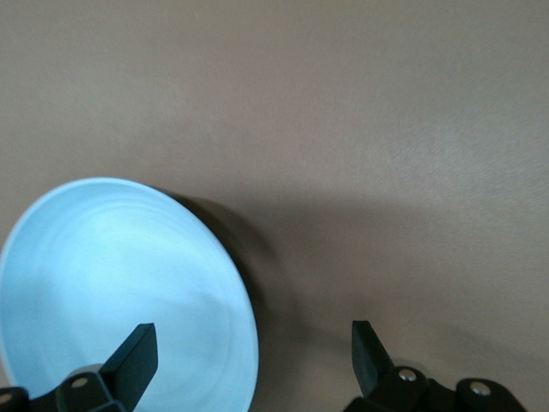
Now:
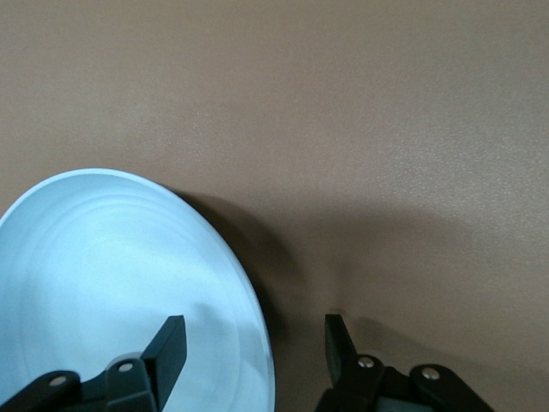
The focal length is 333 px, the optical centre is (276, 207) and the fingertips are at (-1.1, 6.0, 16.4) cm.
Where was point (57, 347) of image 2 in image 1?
[70, 328]
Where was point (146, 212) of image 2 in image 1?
[148, 213]
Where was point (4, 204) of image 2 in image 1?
[17, 210]
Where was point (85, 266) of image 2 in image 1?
[94, 259]
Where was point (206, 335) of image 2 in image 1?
[200, 315]
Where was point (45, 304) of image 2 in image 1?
[58, 292]
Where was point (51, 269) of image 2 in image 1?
[64, 263]
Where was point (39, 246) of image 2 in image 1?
[52, 244]
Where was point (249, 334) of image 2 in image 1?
[237, 313]
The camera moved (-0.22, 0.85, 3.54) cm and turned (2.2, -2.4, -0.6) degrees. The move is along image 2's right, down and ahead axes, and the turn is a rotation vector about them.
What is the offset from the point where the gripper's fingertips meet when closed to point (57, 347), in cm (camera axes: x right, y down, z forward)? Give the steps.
Match in image 1: (70, 328)
Lens distortion: small
Corrected for the turn = (70, 328) rotated by (-2.2, 2.4, 0.6) degrees = (85, 337)
Parallax in x = 85 − 57 = 28 px
Pixels from centre = 85 − 276 = -191 px
Depth = (focal length × move right − pixels from centre × move ahead) / parallax = (333 × (-0.22) − (-191) × 3.54) / 28 = (-73.26 − (-676.14)) / 28 = 602.88 / 28 = 21.5 cm
Right of the camera ≈ -14.3 cm
Down from the camera ≈ 9.1 cm
Offset = (right, down, depth) − fingertips = (-14.3, 9.1, 21.5) − (-1.1, 6.0, 16.4) = (-13.2, 3.1, 5.1) cm
Between the fingers? no
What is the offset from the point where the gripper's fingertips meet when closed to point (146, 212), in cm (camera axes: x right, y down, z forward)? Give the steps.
Match in image 1: (148, 213)
Lens distortion: small
Corrected for the turn = (148, 213) rotated by (-2.2, 2.4, 0.6) degrees = (163, 224)
Parallax in x = 163 − 146 = 17 px
Pixels from centre = 163 − 276 = -113 px
Depth = (focal length × move right − pixels from centre × move ahead) / parallax = (333 × (-0.22) − (-113) × 3.54) / 17 = (-73.26 − (-400.02)) / 17 = 326.76 / 17 = 19.2 cm
Right of the camera = (x − centre x) × depth / focal length = (146 − 276) × 19.2 / 333 = -7.5 cm
Down from the camera = (y − centre y) × depth / focal length = (212 − 207) × 19.2 / 333 = 0.3 cm
Offset = (right, down, depth) − fingertips = (-7.5, 0.3, 19.2) − (-1.1, 6.0, 16.4) = (-6.4, -5.7, 2.8) cm
Between the fingers? no
